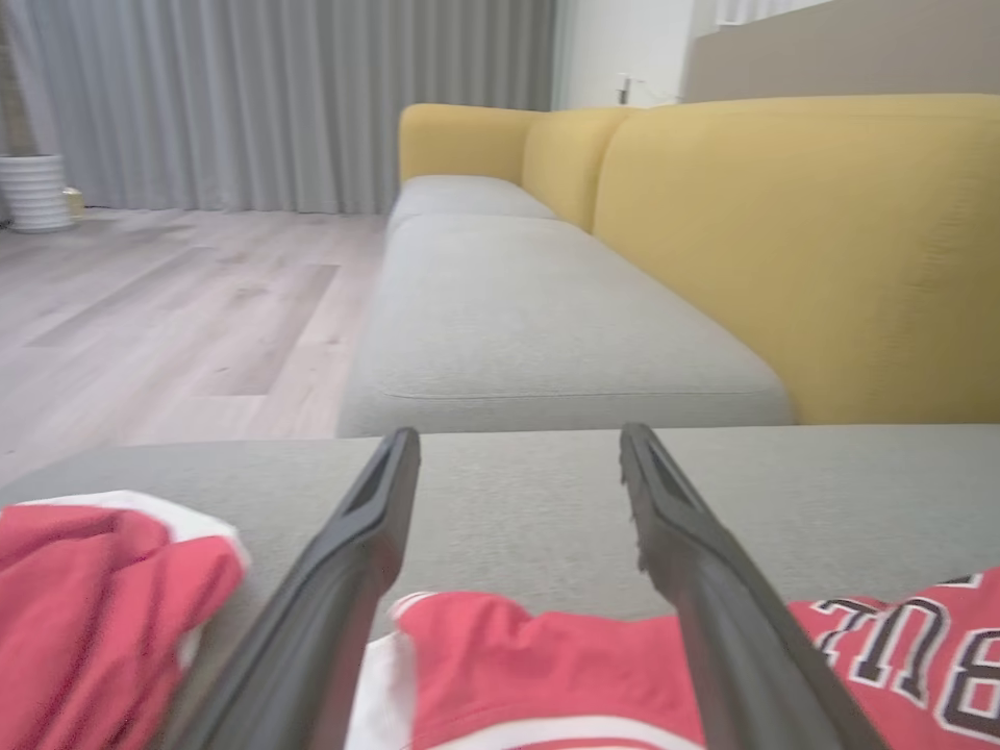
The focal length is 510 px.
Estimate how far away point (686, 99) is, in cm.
159.8
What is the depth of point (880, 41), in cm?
89.8
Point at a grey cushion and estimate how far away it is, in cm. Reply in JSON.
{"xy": [527, 336], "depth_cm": 64.4}
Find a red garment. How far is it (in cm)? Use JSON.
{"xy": [31, 665], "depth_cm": 16.6}
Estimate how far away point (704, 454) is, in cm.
40.2
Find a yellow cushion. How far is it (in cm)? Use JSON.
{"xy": [888, 230], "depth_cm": 55.9}
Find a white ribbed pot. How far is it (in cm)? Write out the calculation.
Location: (31, 180)
Edges: (4, 197), (63, 186)
Size in the image = √((63 - 4)² + (197 - 186)²) = 60 px
Real size ≈ 28.2 cm
Depth = focal length × real size / size in the image = 510 × 28.2 / 60 = 239.7 cm
